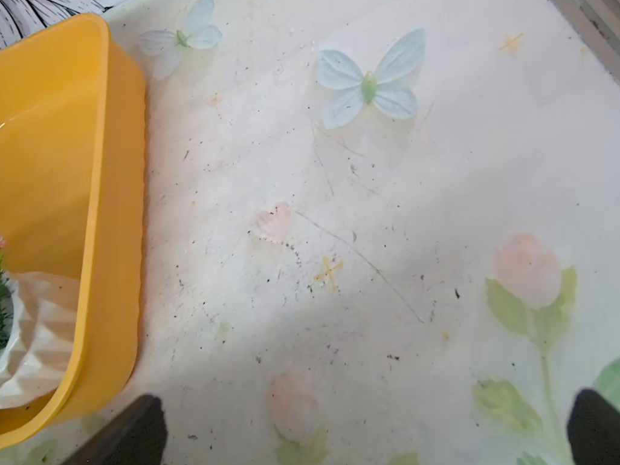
Question: Does the box at x=119, y=176 appear on the left or right relative to the tool tip?
a: right b: left
Answer: b

Question: Still short of the box at x=119, y=176 after the jaws advance 0.17 meters straight ahead?
a: Yes b: No
Answer: a

